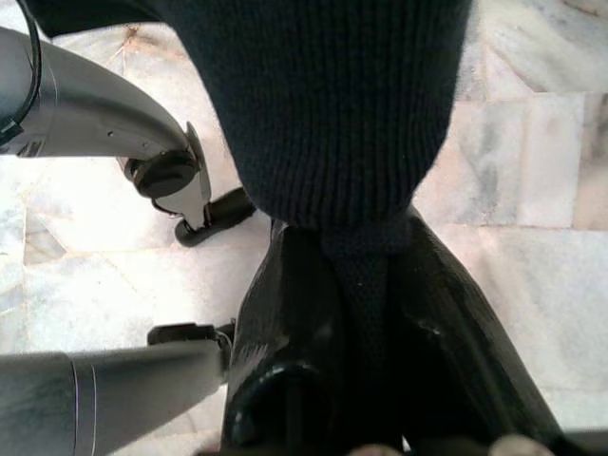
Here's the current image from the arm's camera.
Distance from point column 109, row 341 to point column 280, row 204 (cm)? Answer: 81.8
Distance from point column 172, row 415 to point column 198, row 314 (cm)? Answer: 40.5
Distance from point column 101, row 323 to point column 579, row 164 (cm)? Answer: 101.3
Which one is less deep in the scene, point column 172, row 415 or point column 198, row 314? Answer: point column 172, row 415
